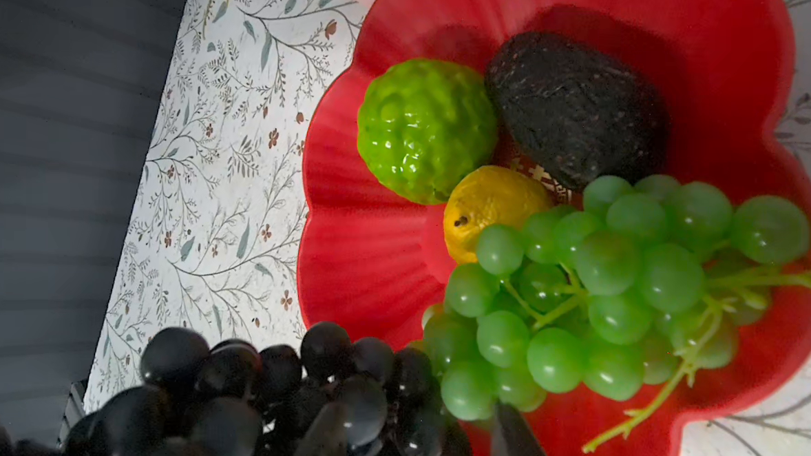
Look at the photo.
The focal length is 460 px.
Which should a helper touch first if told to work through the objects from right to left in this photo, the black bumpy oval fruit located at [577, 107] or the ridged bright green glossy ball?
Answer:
the black bumpy oval fruit
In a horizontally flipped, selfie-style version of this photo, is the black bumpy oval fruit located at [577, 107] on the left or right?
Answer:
left
